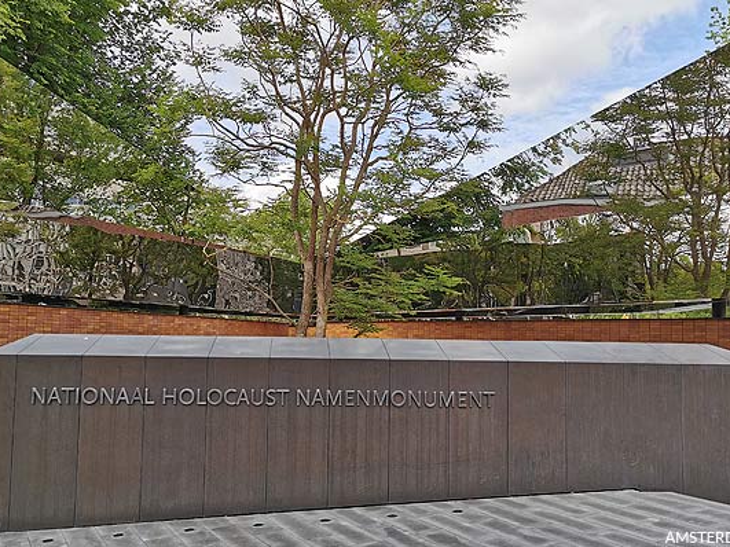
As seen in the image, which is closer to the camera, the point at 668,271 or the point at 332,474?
the point at 332,474

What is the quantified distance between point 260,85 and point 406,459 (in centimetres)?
803

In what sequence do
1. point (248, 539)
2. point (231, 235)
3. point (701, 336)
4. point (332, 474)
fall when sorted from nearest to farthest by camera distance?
1. point (248, 539)
2. point (332, 474)
3. point (701, 336)
4. point (231, 235)

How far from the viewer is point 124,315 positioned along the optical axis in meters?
10.9

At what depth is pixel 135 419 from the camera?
580 cm

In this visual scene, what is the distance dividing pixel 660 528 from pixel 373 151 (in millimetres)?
9057

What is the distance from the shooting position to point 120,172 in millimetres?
11899

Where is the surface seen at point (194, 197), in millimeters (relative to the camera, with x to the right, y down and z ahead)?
(-3185, -1425, 12956)

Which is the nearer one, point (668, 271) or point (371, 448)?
point (371, 448)

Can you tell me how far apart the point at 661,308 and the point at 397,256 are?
615 cm

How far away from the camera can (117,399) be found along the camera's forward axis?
5.79 meters

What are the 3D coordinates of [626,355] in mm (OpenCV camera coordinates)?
(2618, 820, 7030)

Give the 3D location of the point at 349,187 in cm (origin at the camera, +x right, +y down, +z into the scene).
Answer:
(-27, -152, 1234)

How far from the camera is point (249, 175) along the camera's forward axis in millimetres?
12389

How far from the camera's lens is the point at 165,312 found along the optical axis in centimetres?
1194

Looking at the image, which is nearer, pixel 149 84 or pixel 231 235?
pixel 231 235

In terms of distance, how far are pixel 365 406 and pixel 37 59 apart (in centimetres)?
1145

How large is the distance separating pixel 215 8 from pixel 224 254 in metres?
4.65

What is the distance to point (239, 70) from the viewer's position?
1223cm

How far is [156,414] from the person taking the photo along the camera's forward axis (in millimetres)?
5850

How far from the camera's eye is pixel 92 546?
4.88 m

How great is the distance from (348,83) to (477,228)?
4.06 m

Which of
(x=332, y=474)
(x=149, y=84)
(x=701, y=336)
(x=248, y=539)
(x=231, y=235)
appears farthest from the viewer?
(x=149, y=84)
